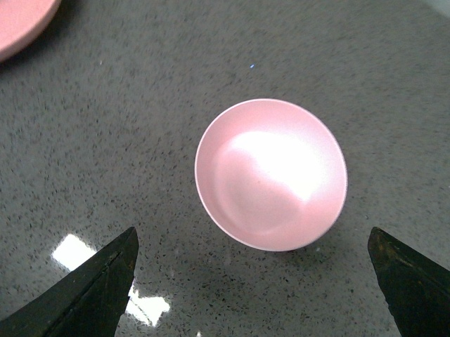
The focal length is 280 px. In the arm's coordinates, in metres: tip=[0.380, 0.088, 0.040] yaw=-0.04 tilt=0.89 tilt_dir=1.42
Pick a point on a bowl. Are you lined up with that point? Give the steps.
Bowl: pixel (271, 171)
Where the gripper would land, going straight down: (208, 257)
Error right in the picture ≈ 0.054 m
Error up in the picture ≈ 0.077 m
Picture right, in the arm's axes = (cos(yaw), sin(yaw)) = (cos(-0.04), sin(-0.04)) = (0.999, -0.040)
Picture up, in the arm's axes = (-sin(yaw), cos(yaw)) = (0.040, 0.999)
Move = error right · picture right + error up · picture up = 0.054 · (0.999, -0.040) + 0.077 · (0.040, 0.999) = (0.057, 0.075) m
New position = tip + move = (0.380, 0.088) + (0.057, 0.075) = (0.437, 0.163) m
Distance to move = √(0.057² + 0.075²) = 0.094 m
Lined up (within 0.02 m)? 0.094 ≥ 0.02, so no
